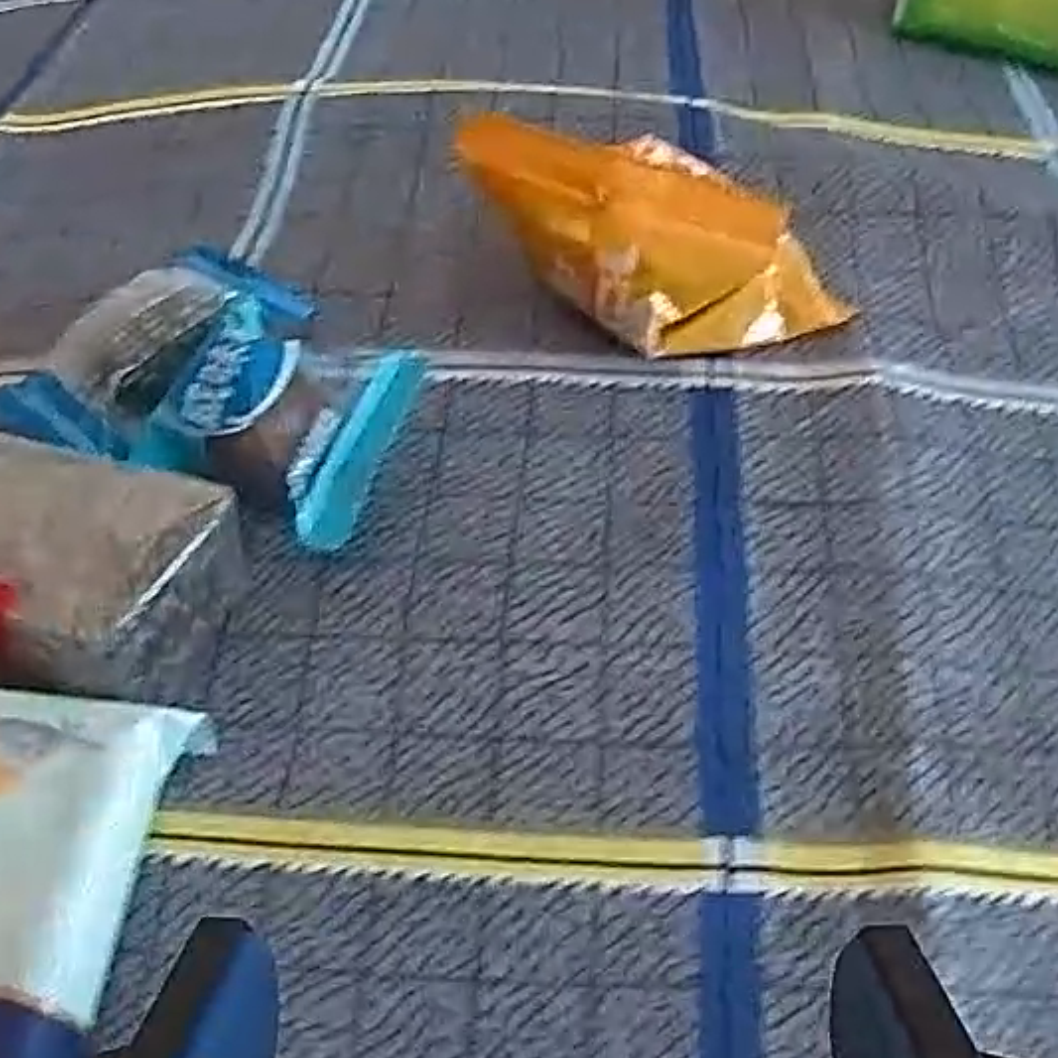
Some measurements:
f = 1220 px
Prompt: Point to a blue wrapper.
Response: (225, 380)

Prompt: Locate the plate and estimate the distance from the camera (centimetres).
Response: not in frame

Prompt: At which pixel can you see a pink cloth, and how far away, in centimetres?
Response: not in frame

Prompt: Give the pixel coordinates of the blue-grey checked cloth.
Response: (939, 558)

